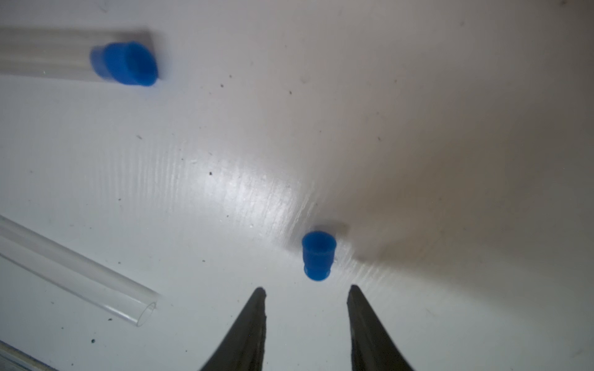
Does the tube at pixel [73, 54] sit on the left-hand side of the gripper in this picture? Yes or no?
Yes
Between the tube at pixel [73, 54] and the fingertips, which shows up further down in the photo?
The fingertips
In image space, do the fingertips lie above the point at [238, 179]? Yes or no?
No
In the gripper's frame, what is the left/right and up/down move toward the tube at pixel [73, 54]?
Left: 0.109 metres, up: 0.094 metres
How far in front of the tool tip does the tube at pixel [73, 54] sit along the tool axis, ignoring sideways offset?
0.049 metres
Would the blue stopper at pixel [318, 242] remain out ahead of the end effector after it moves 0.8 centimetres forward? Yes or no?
Yes
